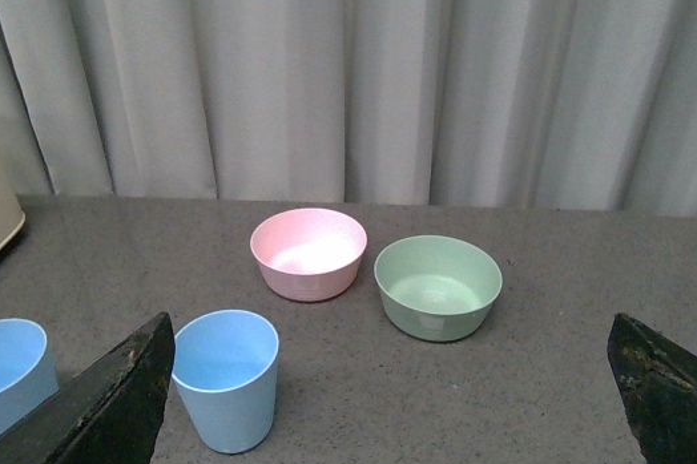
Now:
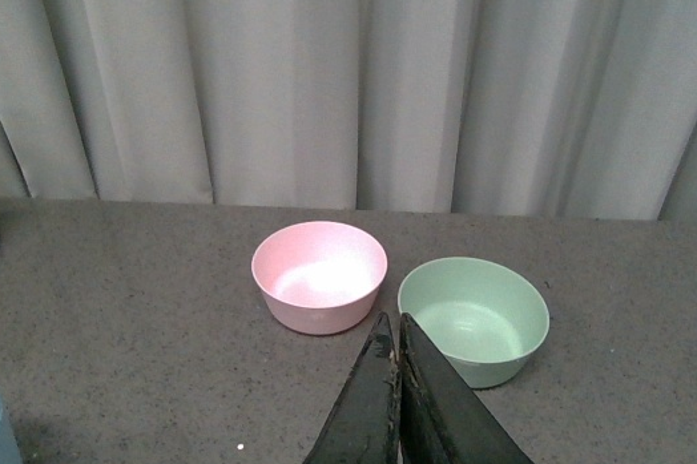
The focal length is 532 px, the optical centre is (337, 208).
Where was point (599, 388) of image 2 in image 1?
[546, 342]
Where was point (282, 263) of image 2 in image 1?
[277, 242]
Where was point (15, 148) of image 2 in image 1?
[43, 149]
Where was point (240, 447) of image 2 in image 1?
hidden
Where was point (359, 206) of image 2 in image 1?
[347, 200]
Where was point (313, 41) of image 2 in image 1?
[303, 53]
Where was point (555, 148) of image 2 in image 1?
[519, 145]
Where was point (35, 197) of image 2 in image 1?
[59, 194]
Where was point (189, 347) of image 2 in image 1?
[196, 312]
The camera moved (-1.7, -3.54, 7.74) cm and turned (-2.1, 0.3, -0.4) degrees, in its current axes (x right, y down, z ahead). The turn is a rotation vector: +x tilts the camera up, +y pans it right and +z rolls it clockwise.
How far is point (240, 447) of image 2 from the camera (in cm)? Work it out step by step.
Same point in image 1: hidden, so can't triangulate
Estimated depth ~ 36.8 cm
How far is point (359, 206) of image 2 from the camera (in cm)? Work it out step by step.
Same point in image 1: (347, 200)
Lens distortion: small
Corrected for the turn = (347, 200) rotated by (2.1, -0.3, 0.4) degrees = (344, 181)
Shift in y = 181 - 206 = -25 px
Pixels from centre = 181 - 208 = -27 px
Depth = (focal length * move down - pixels from centre * move ahead) / shift = (532 * (-3.54) - (-27) * 7.74) / (-25) = (-1883.28 - (-208.98)) / (-25) = -1674.3 / (-25) = 67.0 cm
